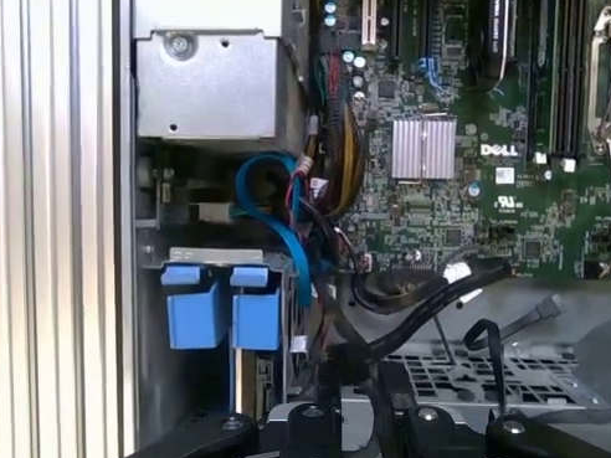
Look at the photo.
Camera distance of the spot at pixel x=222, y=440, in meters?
0.101 meters or so.
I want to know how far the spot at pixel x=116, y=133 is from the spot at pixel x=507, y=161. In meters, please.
Estimated: 0.262 meters.
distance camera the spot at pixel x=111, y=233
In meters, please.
The camera is 0.399 meters from the spot at pixel x=111, y=233.
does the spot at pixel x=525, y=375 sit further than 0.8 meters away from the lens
No.
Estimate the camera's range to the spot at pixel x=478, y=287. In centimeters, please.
35.5 centimeters.
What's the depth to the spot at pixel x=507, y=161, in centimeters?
Depth: 34.7 centimeters.
